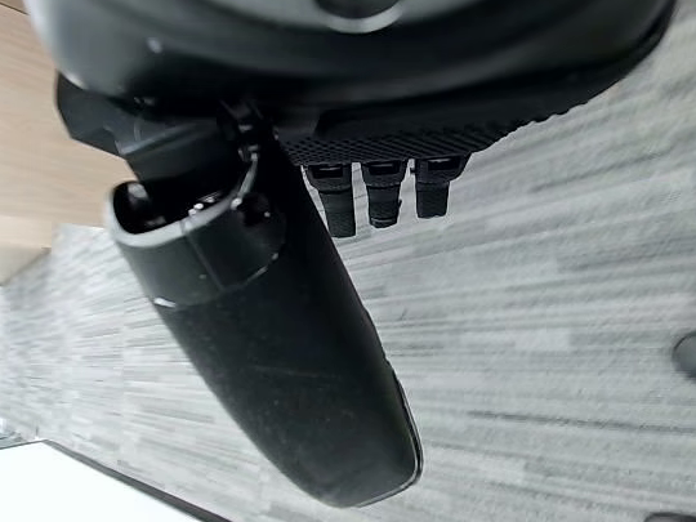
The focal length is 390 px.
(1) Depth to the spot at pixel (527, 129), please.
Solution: The camera is separated from the spot at pixel (527, 129) by 641 mm.
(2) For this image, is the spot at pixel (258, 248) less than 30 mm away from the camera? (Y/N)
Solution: N
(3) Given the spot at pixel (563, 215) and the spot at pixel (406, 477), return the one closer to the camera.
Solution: Comparing how far the spot at pixel (563, 215) and the spot at pixel (406, 477) are from the camera, the nearer is the spot at pixel (406, 477).
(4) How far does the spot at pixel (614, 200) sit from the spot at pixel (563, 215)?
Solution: A straight line from the spot at pixel (563, 215) to the spot at pixel (614, 200) would be 65 mm long.
